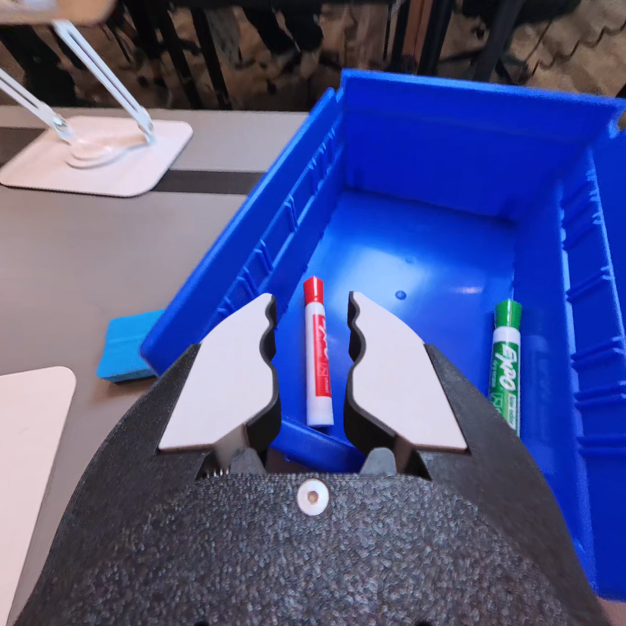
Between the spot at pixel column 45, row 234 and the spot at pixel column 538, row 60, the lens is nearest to the spot at pixel column 45, row 234.
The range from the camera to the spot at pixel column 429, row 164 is 26.0 centimeters.
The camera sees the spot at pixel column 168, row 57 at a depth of 199.0 centimeters.
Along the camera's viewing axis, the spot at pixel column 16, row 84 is 32.6 centimeters out.
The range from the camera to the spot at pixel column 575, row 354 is 14.9 centimeters.
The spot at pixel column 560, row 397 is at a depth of 14.9 centimeters.
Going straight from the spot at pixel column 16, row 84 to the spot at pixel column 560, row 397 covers 63.2 centimeters.
